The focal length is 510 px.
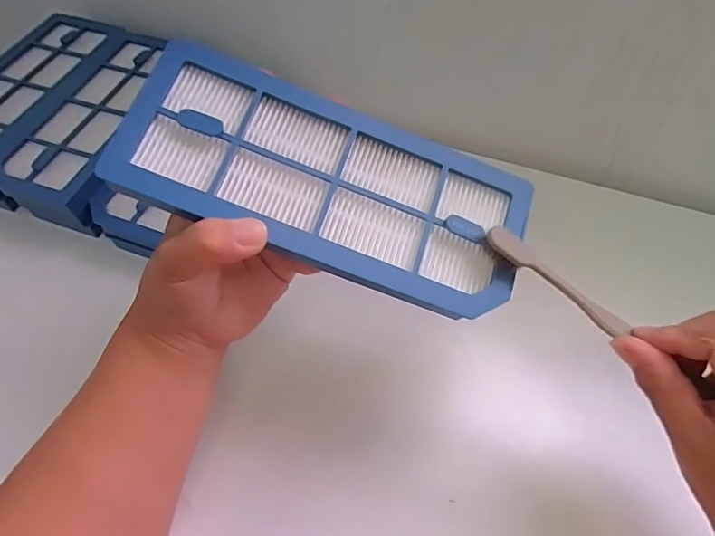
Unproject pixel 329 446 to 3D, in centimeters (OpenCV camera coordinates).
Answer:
(-1.9, 12.5, 35.5)

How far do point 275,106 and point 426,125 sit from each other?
235 millimetres

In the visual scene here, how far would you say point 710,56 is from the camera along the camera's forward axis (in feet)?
1.162

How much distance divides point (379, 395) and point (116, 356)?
0.184 meters

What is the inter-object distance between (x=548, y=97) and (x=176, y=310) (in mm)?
338

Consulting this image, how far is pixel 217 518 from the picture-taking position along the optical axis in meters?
0.316

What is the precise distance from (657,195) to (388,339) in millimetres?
283

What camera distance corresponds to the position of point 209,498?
1.050 ft

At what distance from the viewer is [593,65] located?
1.276 feet

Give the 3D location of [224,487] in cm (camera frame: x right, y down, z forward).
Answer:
(-8.6, 14.1, 32.6)

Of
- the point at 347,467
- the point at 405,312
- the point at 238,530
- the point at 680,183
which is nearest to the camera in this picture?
the point at 238,530

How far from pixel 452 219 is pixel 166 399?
177 mm

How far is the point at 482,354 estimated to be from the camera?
37.0 centimetres

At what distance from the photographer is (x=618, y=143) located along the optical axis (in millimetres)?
433

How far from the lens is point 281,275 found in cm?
28.7

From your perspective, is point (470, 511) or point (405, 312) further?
point (405, 312)

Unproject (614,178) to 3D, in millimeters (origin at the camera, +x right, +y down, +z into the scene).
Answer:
(233, -81, 461)

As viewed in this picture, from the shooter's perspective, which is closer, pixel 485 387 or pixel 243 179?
pixel 243 179

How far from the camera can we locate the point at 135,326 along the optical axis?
0.867ft

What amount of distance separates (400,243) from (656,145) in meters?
0.289

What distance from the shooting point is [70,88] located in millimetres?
452

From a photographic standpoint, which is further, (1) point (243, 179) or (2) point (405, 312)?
(2) point (405, 312)

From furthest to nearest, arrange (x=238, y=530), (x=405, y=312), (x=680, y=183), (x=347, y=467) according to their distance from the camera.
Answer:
(x=680, y=183)
(x=405, y=312)
(x=347, y=467)
(x=238, y=530)
